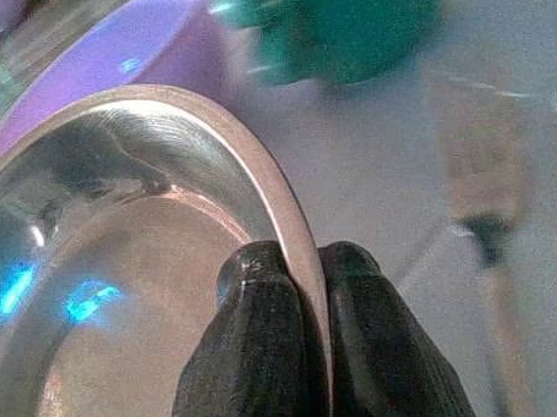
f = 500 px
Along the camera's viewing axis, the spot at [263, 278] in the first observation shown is 2.9 inches out.
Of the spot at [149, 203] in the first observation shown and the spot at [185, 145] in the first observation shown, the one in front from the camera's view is the spot at [185, 145] in the first observation shown.
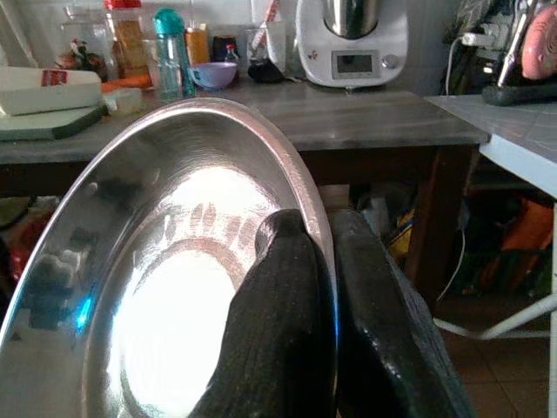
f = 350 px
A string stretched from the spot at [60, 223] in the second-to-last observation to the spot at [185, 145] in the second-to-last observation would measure 2.6 inches.
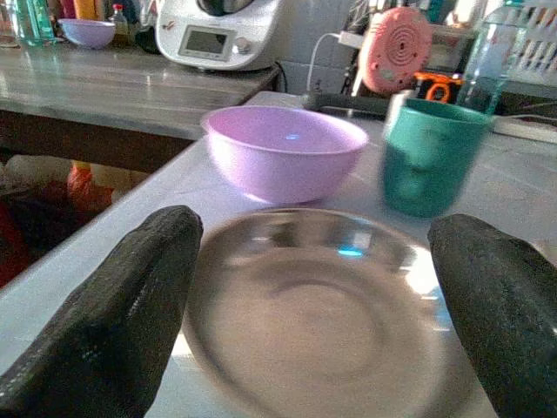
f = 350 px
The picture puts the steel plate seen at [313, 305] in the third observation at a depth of 8.1 inches.
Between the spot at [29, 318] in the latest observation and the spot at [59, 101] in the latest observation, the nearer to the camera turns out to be the spot at [29, 318] in the latest observation.
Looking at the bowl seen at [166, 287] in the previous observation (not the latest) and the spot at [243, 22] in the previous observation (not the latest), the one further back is the spot at [243, 22] in the previous observation (not the latest).
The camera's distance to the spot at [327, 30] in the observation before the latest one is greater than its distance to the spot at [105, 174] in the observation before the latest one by 27.3 inches.
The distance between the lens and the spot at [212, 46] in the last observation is 30.0 inches.
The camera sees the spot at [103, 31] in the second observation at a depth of 37.9 inches.
